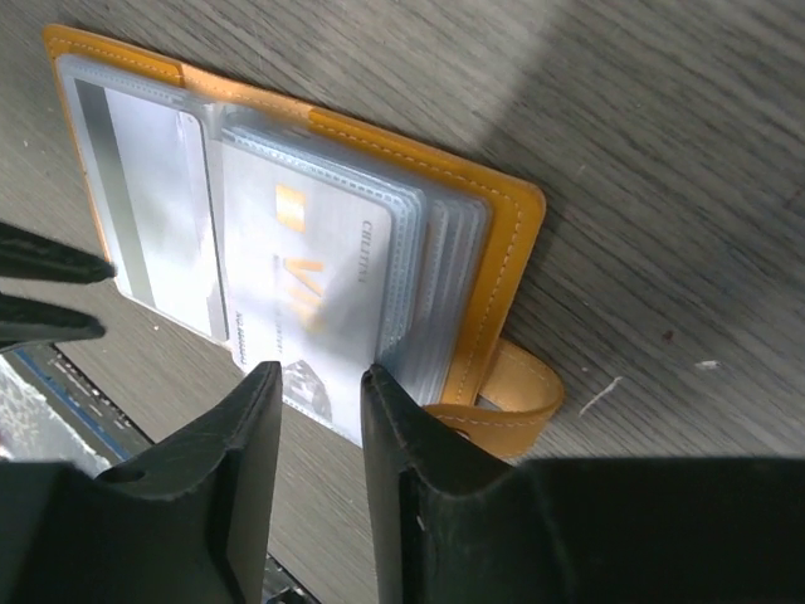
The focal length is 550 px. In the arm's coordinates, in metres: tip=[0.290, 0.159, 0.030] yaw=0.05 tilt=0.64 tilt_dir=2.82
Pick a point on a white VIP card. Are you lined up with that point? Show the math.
White VIP card: pixel (307, 233)
Spot straight below the gripper: (333, 359)
Gap right in the image ~ -0.007 m
Gap up in the image ~ 0.039 m
Image right, in the arm's axes = (cos(yaw), sin(yaw)) = (cos(0.05), sin(0.05)) = (0.999, 0.050)
Image up, in the arm's axes = (-sin(yaw), cos(yaw)) = (-0.050, 0.999)
Move = gap right * image right + gap up * image up = -0.007 * (0.999, 0.050) + 0.039 * (-0.050, 0.999) = (-0.009, 0.039) m
Goal = tip + move = (0.290, 0.159) + (-0.009, 0.039) = (0.281, 0.198) m
Distance to move = sqrt((-0.009)**2 + 0.039**2) = 0.040 m
Lined up (within 0.02 m)? 0.040 >= 0.02, so no
